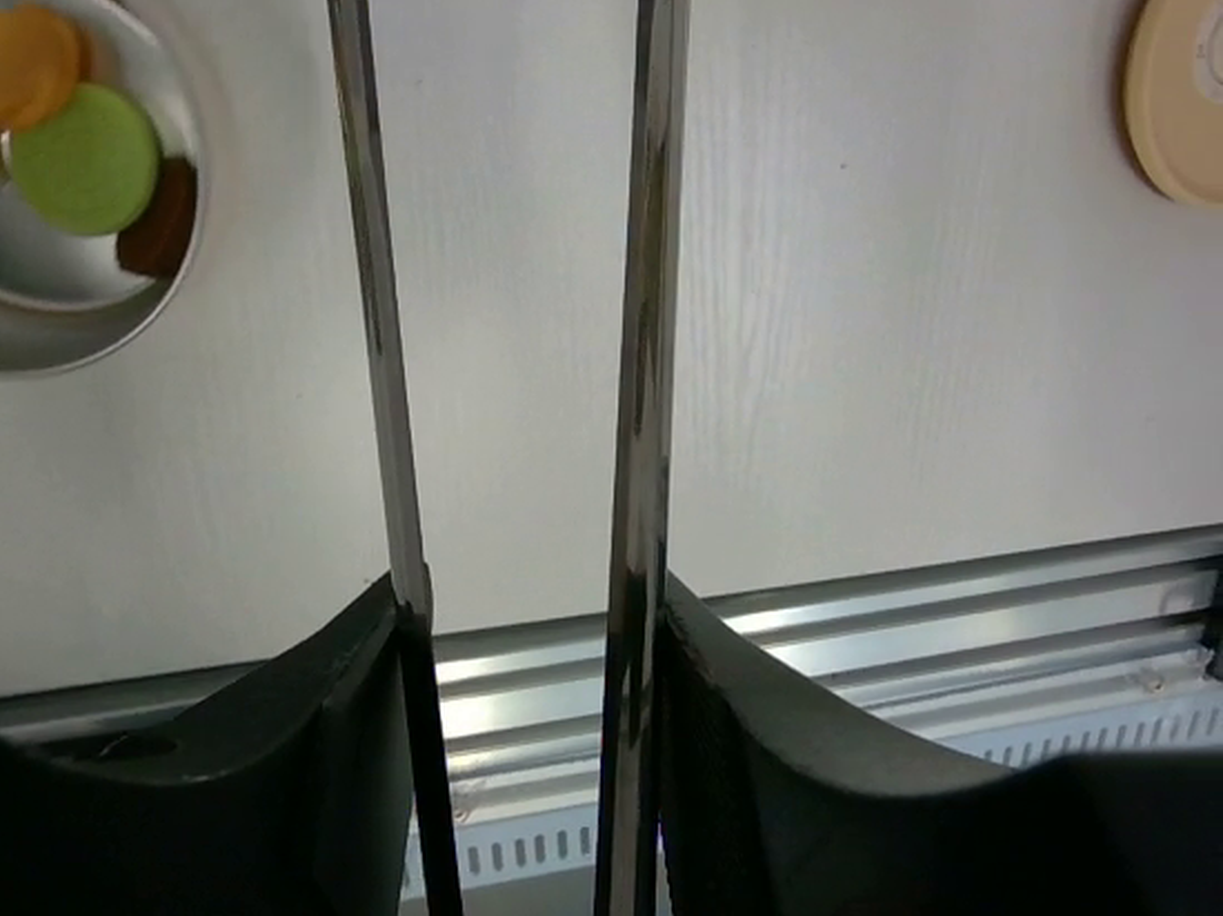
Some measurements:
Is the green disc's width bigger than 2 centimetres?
yes
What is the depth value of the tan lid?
30.7 centimetres
